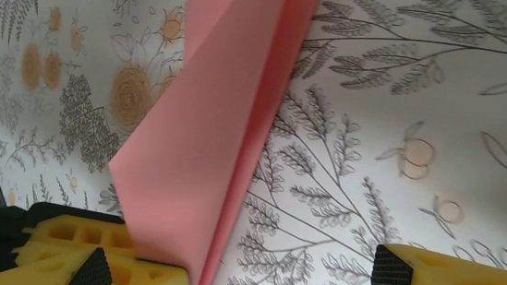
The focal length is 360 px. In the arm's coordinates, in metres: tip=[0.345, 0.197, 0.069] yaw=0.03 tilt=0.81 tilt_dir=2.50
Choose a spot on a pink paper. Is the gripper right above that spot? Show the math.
Pink paper: pixel (182, 172)
Where the gripper would land: (334, 221)
Gap right in the picture ≈ -0.037 m
Gap up in the picture ≈ 0.021 m
Picture right, in the arm's axes = (cos(yaw), sin(yaw)) = (cos(0.03), sin(0.03)) = (1.000, 0.030)
Picture up, in the arm's axes = (-sin(yaw), cos(yaw)) = (-0.030, 1.000)
Move = gap right · picture right + gap up · picture up = -0.037 · (1.000, 0.030) + 0.021 · (-0.030, 1.000) = (-0.038, 0.020) m
Goal = tip + move = (0.345, 0.197) + (-0.038, 0.020) = (0.307, 0.217) m
Length of the move = √((-0.038)² + 0.020²) = 0.043 m
Lined up (within 0.02 m)? 0.043 ≥ 0.02, so no
